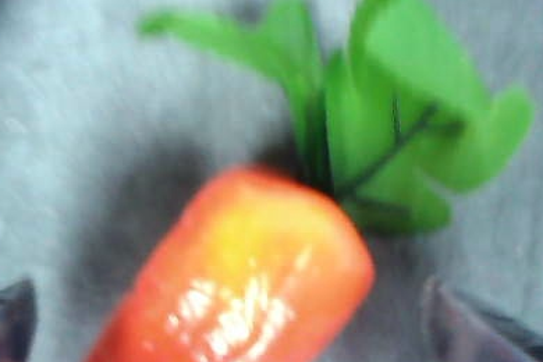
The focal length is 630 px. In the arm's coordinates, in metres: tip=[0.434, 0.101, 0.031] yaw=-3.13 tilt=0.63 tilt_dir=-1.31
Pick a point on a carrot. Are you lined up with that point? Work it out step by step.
Carrot: pixel (197, 352)
Spot straight below the gripper: (233, 296)
Error right in the image ≈ -0.003 m
Error up in the image ≈ -0.011 m
Image right, in the arm's axes = (cos(yaw), sin(yaw)) = (cos(-3.13), sin(-3.13)) = (-1.000, -0.012)
Image up, in the arm's axes = (-sin(yaw), cos(yaw)) = (0.012, -1.000)
Move = error right · image right + error up · image up = -0.003 · (-1.000, -0.012) + (-0.011) · (0.012, -1.000) = (0.003, 0.011) m
Goal = tip + move = (0.434, 0.101) + (0.003, 0.011) = (0.437, 0.112) m
Distance to move = √(0.003² + 0.011²) = 0.011 m
Lined up (within 0.02 m)? 0.011 < 0.02, so yes
